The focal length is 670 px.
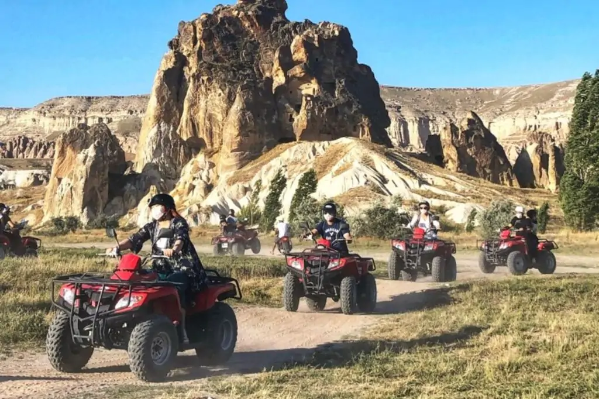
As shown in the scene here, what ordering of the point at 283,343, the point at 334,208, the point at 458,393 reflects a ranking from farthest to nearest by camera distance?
the point at 334,208
the point at 283,343
the point at 458,393

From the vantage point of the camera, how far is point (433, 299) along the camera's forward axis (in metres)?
12.8

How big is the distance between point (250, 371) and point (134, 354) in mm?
1453

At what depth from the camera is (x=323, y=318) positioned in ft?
36.9

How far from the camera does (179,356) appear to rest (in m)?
8.32

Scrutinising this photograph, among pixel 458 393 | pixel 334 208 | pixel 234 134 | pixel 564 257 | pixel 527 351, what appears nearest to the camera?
pixel 458 393

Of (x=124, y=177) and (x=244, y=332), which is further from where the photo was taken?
(x=124, y=177)

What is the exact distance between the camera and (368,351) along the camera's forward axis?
8211 mm

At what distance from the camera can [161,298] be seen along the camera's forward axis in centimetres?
712

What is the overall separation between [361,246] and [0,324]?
24.0 metres

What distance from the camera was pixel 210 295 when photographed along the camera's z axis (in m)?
7.81

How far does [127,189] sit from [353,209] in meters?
34.6

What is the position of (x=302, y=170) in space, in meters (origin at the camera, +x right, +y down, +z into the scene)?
(0.29, -2.65, 61.16)

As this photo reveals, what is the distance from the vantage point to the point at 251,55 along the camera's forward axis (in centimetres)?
7806

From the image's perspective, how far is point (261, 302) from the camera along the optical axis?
13.2 meters

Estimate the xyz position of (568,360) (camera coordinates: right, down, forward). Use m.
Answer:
(2.85, 1.70, 7.09)

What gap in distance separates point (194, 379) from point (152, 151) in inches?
2825

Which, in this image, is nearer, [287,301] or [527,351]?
[527,351]

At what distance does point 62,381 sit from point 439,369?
149 inches

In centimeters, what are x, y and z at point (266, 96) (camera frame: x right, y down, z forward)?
(-353, -1104, 7144)

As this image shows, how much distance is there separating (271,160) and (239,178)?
3.61 meters

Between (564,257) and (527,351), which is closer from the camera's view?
(527,351)

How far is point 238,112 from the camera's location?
68.3 metres
